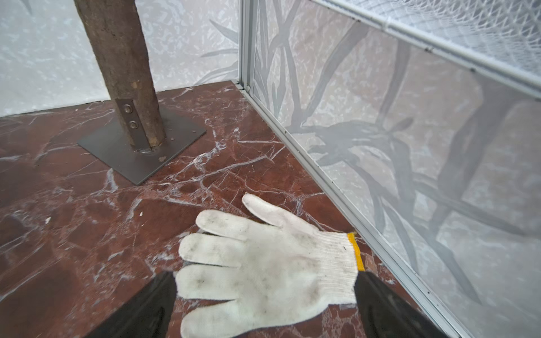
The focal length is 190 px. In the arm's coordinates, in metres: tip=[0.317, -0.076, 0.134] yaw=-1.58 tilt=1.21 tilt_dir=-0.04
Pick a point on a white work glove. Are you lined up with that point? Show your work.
White work glove: at (263, 257)
Spot straight below the gripper: (254, 317)
Error right in the picture ≈ 0.009 m
Error up in the picture ≈ 0.053 m
Picture right, in the arm's axes = (cos(yaw), sin(yaw)) = (cos(-1.58), sin(-1.58)) = (-0.009, -1.000)
Picture up, in the arm's axes = (-sin(yaw), cos(yaw)) = (1.000, -0.009)
Move = error right · picture right + error up · picture up = 0.009 · (-0.009, -1.000) + 0.053 · (1.000, -0.009) = (0.053, -0.009) m
Target = tip + move = (0.317, -0.076) + (0.053, -0.009) = (0.370, -0.085) m
Distance to move = √(0.053² + (-0.009)²) = 0.054 m
Lined up (within 0.02 m)? 0.054 ≥ 0.02, so no
